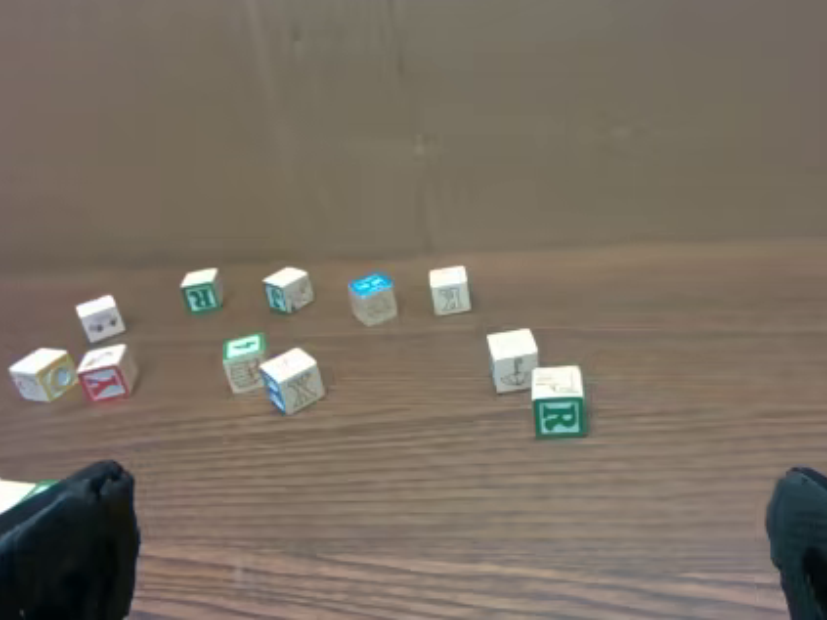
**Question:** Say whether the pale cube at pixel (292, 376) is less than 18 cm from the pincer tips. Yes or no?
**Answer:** No

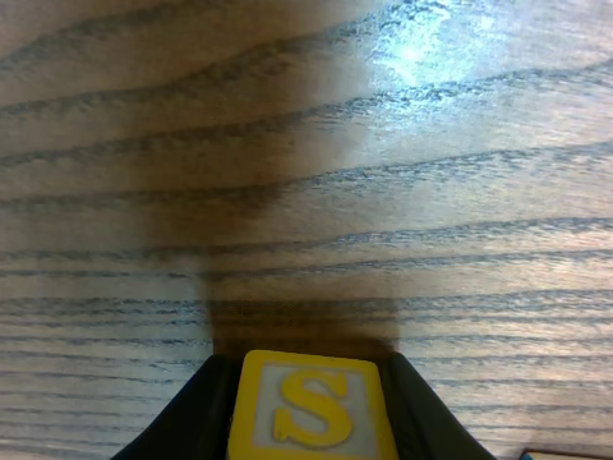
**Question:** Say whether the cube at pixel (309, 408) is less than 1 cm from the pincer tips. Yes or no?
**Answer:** No

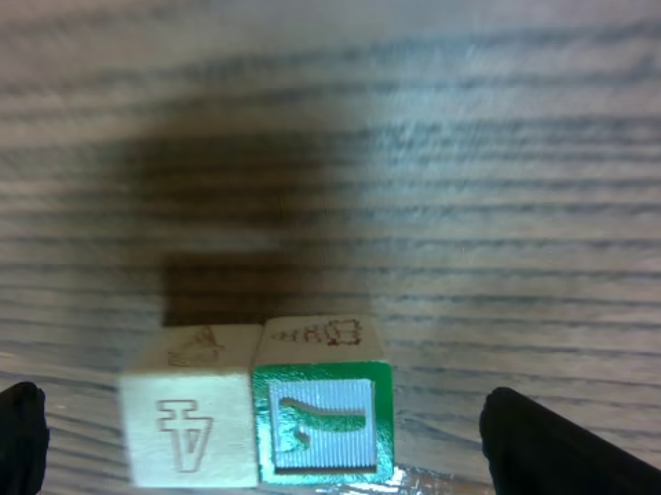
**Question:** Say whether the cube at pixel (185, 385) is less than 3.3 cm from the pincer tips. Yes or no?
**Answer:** Yes

